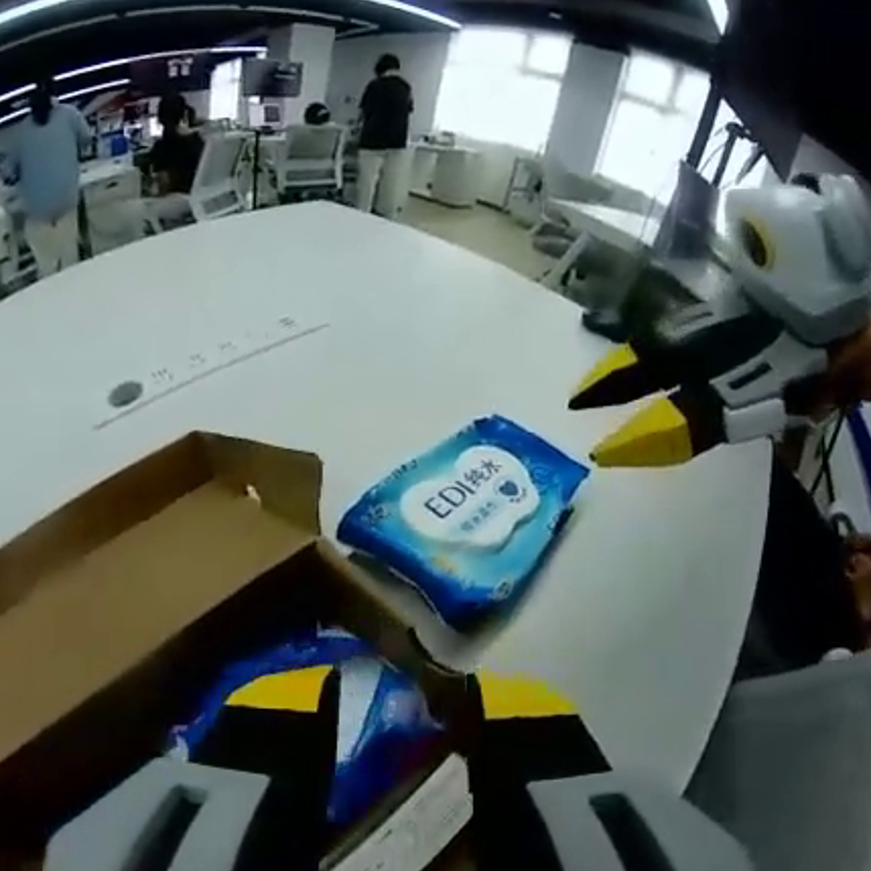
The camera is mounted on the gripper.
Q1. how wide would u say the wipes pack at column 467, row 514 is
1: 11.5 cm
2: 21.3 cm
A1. 1

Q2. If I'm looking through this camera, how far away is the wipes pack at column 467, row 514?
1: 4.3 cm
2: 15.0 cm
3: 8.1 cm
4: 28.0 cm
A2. 4

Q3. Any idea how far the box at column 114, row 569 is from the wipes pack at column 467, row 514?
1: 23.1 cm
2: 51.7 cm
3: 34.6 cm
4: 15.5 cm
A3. 1

